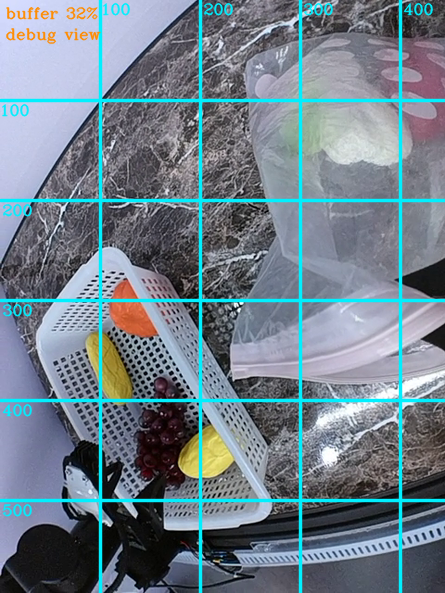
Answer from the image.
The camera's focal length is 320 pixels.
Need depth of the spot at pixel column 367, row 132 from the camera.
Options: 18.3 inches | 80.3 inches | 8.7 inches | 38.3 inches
8.7 inches
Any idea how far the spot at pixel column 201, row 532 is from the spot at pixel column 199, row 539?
0.8 inches.
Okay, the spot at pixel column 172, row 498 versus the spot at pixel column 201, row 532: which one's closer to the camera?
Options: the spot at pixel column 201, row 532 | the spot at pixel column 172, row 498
the spot at pixel column 172, row 498
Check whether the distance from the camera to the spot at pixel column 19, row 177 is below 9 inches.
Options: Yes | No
No
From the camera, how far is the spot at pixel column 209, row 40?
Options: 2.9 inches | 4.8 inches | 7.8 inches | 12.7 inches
12.7 inches
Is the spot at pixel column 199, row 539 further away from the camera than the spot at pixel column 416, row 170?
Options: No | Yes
Yes
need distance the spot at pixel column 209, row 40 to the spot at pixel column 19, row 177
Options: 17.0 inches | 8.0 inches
17.0 inches
